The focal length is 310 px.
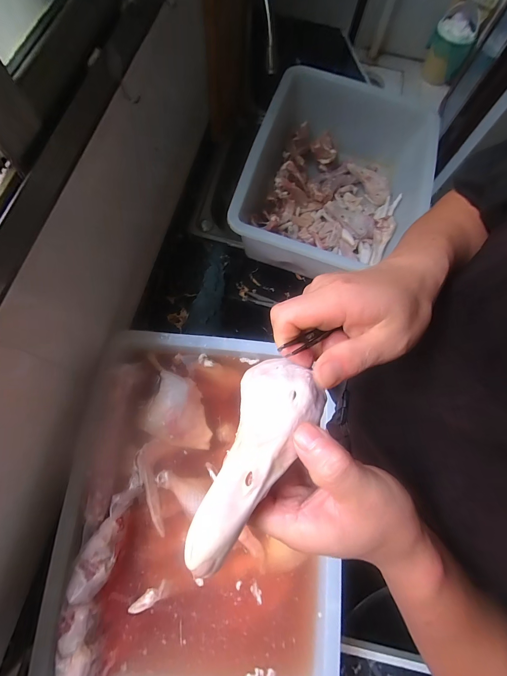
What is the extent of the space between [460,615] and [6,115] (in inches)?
19.45

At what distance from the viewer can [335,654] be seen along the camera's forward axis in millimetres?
421

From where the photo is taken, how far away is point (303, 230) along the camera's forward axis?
2.277ft

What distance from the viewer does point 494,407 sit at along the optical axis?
21.7 centimetres

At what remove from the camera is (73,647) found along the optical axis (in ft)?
1.20

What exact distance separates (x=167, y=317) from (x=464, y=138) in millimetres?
1157

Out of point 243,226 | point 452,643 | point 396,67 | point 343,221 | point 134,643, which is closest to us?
point 452,643

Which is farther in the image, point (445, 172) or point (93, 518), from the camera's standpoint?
point (445, 172)

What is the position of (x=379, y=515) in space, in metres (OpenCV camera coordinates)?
(0.069, 0.098, 0.170)

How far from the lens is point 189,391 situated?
51.5 centimetres

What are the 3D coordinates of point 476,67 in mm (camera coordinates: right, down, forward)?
(758, -922, 1055)

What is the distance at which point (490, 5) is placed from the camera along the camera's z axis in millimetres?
1045

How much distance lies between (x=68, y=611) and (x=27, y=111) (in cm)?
54.3

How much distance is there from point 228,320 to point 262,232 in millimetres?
202

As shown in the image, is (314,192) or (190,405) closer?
(190,405)

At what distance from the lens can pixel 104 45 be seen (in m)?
0.32

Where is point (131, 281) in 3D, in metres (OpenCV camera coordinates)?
(-0.249, -0.115, 0.629)

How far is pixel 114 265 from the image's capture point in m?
0.59

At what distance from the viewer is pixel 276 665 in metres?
0.41

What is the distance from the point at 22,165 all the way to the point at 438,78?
1.62 metres

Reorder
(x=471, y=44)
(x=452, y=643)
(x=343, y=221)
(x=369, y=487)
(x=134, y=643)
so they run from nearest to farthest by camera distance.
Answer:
(x=369, y=487)
(x=452, y=643)
(x=134, y=643)
(x=343, y=221)
(x=471, y=44)

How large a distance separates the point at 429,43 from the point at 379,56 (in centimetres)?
18.8

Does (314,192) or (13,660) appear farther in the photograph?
(314,192)
